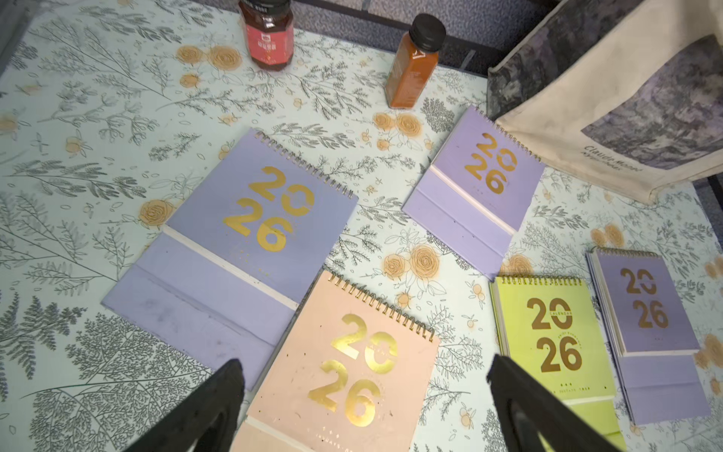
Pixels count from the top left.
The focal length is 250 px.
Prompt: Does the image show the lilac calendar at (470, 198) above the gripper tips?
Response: yes

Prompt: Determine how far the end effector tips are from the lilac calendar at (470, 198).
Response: ~0.315 meters

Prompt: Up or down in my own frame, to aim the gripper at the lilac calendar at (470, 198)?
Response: down

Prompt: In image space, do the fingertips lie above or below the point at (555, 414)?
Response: above

